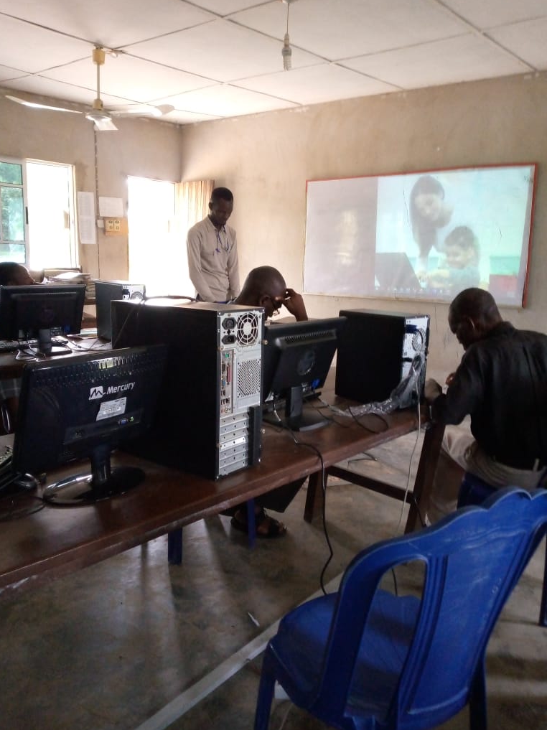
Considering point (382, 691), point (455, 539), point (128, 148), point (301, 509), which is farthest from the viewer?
point (128, 148)

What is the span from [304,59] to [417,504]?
3093 mm

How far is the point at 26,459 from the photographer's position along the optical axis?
1.18m

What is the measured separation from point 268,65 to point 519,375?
317 cm

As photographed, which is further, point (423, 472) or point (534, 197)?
point (534, 197)

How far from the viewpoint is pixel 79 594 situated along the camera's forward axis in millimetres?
2140

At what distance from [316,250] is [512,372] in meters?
3.50

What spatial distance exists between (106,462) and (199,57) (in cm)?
346

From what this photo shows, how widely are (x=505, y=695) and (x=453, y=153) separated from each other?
3.80 meters

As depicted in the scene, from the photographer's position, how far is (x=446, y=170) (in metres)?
4.34

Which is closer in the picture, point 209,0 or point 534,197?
point 209,0

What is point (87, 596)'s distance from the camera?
7.00 ft

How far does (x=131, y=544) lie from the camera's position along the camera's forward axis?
1156 mm

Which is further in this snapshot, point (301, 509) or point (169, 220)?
point (169, 220)

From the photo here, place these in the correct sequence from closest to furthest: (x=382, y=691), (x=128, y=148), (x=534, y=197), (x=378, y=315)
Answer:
(x=382, y=691) < (x=378, y=315) < (x=534, y=197) < (x=128, y=148)

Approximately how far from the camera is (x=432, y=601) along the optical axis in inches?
36.5

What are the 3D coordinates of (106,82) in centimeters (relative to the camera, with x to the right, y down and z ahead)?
(-136, -231, 454)

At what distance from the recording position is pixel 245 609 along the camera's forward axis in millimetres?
2079

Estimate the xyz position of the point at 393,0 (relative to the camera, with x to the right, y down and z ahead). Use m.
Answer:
(0.63, -1.92, 2.91)

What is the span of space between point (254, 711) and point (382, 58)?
12.7ft

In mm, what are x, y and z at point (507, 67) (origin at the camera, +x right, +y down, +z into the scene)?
(1629, -2065, 3850)

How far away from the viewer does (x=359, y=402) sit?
89.2 inches

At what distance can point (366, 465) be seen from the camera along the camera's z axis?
139 inches
